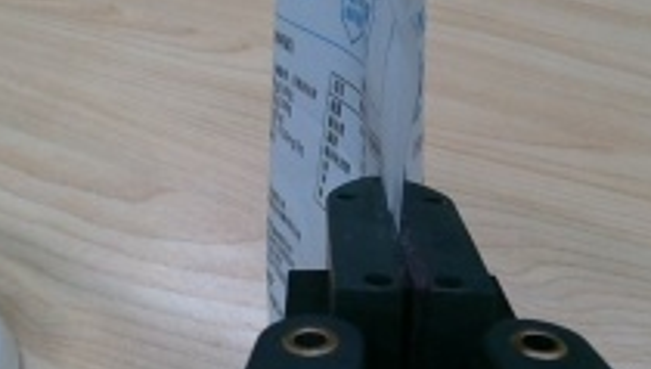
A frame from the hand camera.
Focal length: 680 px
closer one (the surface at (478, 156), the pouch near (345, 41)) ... The pouch near (345, 41).
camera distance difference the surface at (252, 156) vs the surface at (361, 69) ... 17 cm.
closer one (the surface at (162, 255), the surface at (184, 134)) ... The surface at (162, 255).
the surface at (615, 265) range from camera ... 25 cm.
